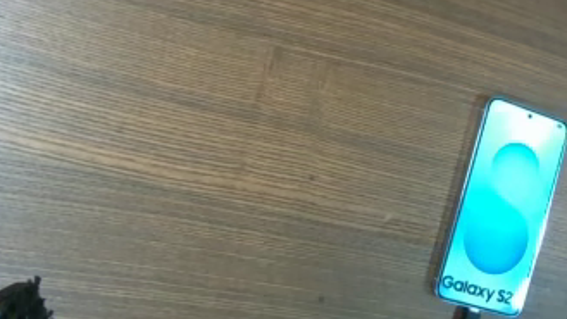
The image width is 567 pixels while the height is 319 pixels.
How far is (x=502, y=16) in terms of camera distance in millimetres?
389

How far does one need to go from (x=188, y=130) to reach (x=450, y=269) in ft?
0.657

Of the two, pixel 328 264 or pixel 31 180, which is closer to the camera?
pixel 31 180

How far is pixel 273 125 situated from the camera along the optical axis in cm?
36.0

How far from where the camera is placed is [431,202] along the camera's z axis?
0.385 m

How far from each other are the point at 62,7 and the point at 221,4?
0.093 metres

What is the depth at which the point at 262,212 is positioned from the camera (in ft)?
1.187

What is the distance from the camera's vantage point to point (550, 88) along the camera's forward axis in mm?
400

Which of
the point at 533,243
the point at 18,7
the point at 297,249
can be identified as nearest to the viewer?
the point at 18,7

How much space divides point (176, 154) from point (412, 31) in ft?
0.584

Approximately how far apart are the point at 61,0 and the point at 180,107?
93 millimetres

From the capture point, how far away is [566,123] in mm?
394

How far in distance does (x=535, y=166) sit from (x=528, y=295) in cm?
9.6

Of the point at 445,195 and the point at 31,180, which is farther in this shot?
the point at 445,195

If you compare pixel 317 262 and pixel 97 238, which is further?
pixel 317 262

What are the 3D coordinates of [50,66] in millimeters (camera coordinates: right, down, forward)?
(-135, -55, 332)

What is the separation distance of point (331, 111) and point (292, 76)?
3.5 cm

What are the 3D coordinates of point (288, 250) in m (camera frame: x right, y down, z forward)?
(0.004, 0.058, 0.366)

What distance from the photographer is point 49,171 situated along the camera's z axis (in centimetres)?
33.5

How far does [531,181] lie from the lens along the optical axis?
39.1 centimetres

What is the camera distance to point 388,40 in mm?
373

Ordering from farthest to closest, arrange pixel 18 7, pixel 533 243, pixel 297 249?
pixel 533 243, pixel 297 249, pixel 18 7

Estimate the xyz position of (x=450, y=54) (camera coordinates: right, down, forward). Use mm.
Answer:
(118, -74, 383)
